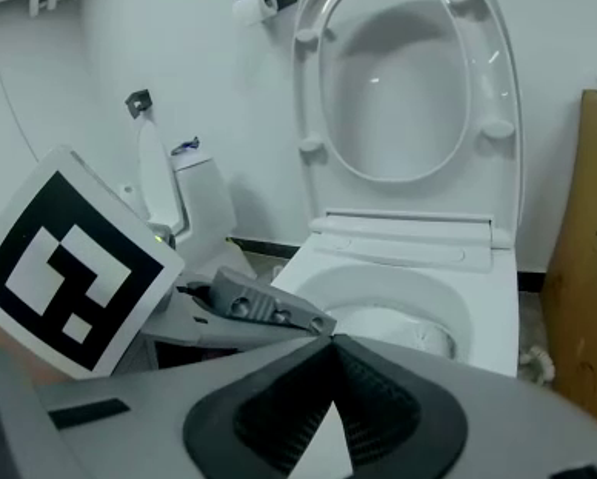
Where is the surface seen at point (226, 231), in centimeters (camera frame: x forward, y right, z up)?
(97.5, -30.1, 3.0)

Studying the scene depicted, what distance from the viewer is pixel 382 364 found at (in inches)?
2.82

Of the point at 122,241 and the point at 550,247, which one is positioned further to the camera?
the point at 550,247

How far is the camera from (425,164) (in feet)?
1.103

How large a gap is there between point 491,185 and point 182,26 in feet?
4.343

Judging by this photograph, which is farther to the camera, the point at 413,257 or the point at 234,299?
the point at 413,257

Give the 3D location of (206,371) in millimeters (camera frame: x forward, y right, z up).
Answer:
(72, -31, -44)

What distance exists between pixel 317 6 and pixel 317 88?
0.145m

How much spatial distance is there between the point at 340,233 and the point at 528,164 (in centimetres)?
54.6

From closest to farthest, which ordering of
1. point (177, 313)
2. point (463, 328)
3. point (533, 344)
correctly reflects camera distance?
point (177, 313)
point (463, 328)
point (533, 344)

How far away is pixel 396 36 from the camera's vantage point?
28.6cm

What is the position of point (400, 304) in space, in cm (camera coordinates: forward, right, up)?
(37.7, 17.6, -11.6)

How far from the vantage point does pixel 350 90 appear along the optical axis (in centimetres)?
36.8

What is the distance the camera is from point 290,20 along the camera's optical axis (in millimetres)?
557

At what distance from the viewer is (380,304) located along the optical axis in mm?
410

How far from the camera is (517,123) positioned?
19.6 centimetres

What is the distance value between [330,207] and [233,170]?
2.595 ft

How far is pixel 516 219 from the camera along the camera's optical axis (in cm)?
24.4

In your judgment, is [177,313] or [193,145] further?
[193,145]

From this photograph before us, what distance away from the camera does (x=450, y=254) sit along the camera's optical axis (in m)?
0.302

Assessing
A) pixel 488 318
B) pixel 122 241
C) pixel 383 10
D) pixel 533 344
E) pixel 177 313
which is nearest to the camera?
pixel 122 241

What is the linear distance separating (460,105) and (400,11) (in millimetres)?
196

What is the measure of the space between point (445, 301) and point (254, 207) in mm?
996
